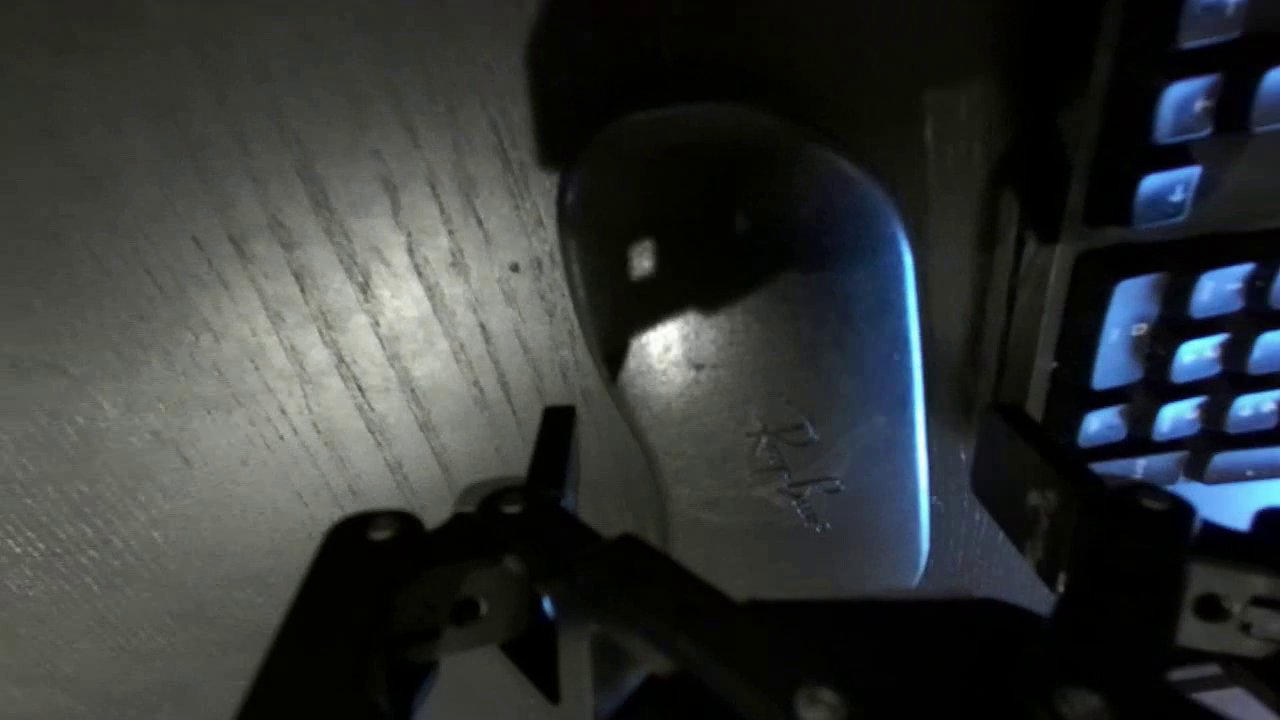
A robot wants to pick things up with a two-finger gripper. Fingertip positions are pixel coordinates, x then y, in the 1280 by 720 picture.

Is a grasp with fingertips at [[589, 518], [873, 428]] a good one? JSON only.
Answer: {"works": false, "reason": "finger_hits_object"}

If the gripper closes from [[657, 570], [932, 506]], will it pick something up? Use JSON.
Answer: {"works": false, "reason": "slips"}

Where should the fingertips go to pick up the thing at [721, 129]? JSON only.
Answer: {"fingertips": [[594, 397], [920, 313]]}

